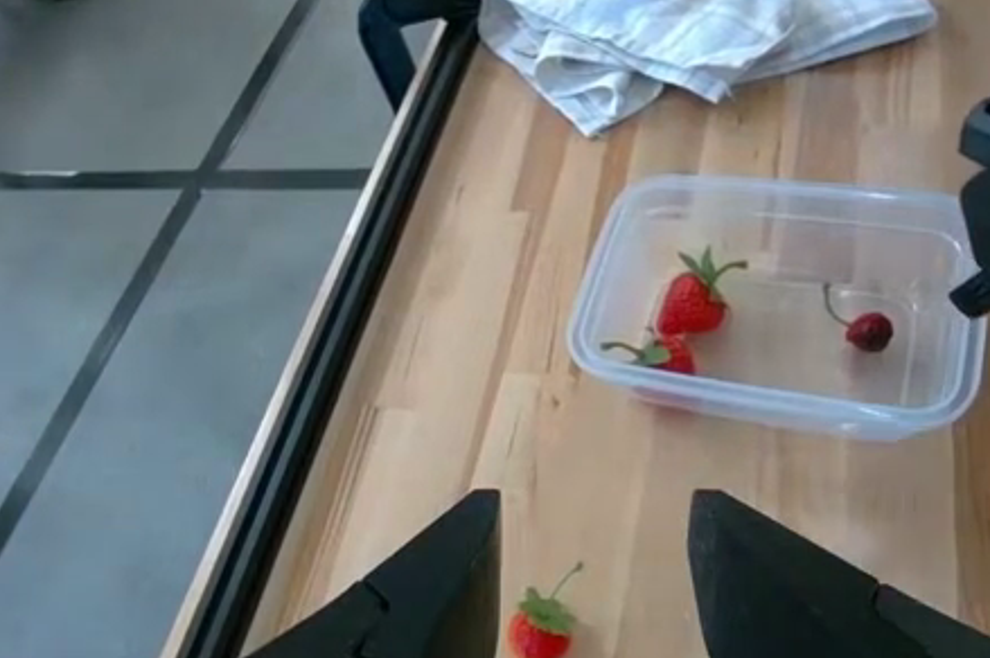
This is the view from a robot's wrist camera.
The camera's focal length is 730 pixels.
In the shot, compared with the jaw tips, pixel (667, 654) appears lower.
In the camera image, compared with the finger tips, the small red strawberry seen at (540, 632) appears lower.
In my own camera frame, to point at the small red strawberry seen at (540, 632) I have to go down.
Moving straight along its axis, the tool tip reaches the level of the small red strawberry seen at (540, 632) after 0.17 m.
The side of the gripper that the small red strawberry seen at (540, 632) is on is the left.
